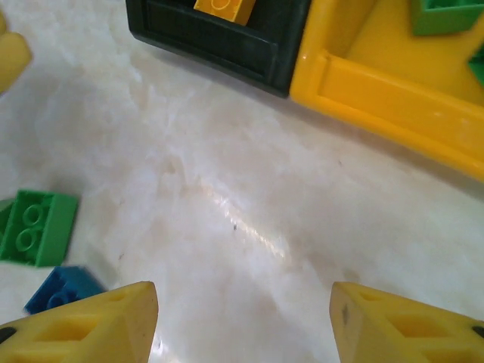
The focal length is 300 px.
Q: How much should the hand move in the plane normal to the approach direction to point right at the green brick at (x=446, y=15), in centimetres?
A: 11.2 right, 8.6 up
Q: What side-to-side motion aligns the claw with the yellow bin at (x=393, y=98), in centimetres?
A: 7.0 right
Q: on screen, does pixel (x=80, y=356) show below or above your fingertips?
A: below
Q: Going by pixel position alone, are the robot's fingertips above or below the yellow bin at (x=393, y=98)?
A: below
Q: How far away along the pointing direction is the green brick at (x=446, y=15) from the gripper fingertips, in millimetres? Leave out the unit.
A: 117
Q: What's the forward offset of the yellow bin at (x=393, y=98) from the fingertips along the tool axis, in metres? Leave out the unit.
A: 0.071
